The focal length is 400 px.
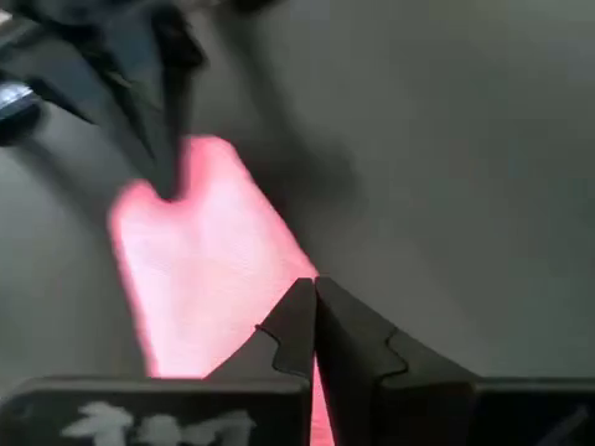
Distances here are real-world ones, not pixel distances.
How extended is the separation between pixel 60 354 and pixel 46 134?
20.6cm

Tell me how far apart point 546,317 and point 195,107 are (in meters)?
0.23

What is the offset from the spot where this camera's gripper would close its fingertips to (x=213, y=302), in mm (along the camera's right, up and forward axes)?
(-37, -13, 50)

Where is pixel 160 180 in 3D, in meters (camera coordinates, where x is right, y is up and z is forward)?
(-0.061, 0.019, 0.175)

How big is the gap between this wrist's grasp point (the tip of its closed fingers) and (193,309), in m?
0.07

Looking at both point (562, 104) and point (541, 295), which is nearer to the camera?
point (541, 295)

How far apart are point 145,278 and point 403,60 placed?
0.612 ft

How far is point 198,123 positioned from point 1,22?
12.1 centimetres

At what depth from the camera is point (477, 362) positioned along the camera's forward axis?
0.14 meters

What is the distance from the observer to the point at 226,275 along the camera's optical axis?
0.538 ft

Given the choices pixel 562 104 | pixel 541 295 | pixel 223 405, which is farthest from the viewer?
pixel 562 104

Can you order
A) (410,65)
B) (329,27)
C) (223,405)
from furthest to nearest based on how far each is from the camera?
1. (329,27)
2. (410,65)
3. (223,405)

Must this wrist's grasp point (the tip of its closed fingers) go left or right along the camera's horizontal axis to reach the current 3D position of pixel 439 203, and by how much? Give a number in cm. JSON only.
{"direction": "right", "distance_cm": 5.9}

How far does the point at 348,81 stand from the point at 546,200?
0.13 metres

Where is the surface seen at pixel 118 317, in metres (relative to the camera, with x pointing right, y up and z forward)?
(-0.093, -0.049, 0.202)

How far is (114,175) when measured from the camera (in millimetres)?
265

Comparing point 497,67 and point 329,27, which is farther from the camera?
point 329,27

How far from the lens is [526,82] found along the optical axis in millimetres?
203

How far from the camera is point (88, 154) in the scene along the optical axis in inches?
11.32

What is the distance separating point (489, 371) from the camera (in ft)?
0.47

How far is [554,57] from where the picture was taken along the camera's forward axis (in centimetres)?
20.6

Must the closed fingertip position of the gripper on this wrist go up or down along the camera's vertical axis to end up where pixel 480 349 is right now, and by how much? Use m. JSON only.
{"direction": "down", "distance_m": 0.026}

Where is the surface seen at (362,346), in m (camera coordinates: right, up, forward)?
(0.011, -0.020, 0.068)

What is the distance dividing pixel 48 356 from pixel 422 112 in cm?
23.3

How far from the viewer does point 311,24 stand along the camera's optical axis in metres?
0.29

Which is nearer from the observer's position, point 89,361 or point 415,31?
point 89,361

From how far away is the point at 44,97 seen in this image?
17.0cm
